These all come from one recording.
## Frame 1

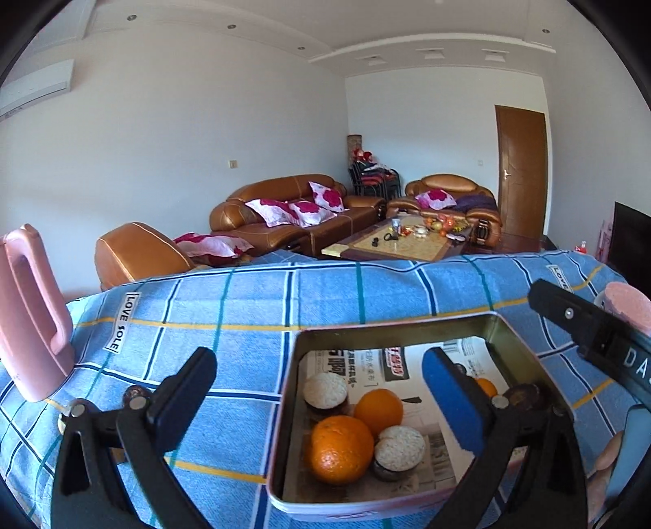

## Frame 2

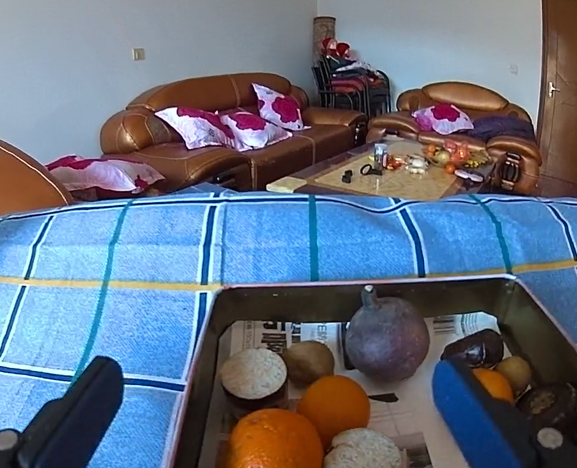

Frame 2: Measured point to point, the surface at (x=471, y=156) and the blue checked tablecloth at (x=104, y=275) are 2.07m apart.
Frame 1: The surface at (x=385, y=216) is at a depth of 3.32m.
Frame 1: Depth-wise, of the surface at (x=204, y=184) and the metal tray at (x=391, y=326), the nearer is the metal tray at (x=391, y=326).
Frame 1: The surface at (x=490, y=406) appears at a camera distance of 0.06m.
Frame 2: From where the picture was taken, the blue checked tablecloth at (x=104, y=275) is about 0.26m away.
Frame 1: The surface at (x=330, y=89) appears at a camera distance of 3.34m.
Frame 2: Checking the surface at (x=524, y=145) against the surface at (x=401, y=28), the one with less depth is the surface at (x=524, y=145).
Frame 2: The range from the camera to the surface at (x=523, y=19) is 2.88m.
